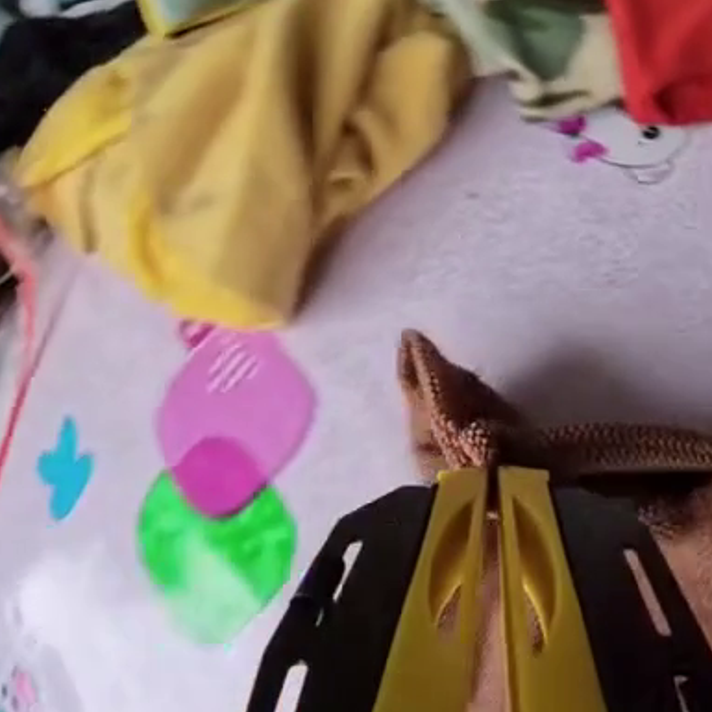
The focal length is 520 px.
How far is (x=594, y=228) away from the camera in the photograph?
308 mm

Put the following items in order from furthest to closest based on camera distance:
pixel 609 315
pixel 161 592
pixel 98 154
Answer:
1. pixel 98 154
2. pixel 161 592
3. pixel 609 315

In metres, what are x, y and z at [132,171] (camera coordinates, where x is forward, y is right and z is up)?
(0.435, -0.195, 0.165)

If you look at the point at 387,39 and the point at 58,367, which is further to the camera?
the point at 58,367

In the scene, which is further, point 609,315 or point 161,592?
point 161,592

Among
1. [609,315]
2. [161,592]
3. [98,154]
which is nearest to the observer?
[609,315]

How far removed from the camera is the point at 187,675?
0.321m

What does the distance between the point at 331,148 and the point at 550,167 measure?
14.6cm

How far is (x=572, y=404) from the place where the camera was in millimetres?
274

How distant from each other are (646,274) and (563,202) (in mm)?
76

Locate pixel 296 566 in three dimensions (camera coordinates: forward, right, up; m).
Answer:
(0.311, -0.041, -0.129)

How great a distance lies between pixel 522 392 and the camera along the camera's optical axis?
289 mm

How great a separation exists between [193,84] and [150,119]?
41mm

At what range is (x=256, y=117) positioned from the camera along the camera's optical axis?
299mm

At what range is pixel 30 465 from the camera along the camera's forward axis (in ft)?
1.579

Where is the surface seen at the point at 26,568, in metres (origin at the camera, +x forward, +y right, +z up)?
(0.441, -0.337, -0.184)

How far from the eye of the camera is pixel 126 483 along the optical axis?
1.329 feet

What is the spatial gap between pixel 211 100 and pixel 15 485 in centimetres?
41.2

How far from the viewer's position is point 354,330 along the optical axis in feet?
1.162

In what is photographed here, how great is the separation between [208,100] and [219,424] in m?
0.233

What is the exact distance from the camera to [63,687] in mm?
376

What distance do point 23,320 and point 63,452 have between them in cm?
20.8

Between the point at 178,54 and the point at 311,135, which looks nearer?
the point at 311,135
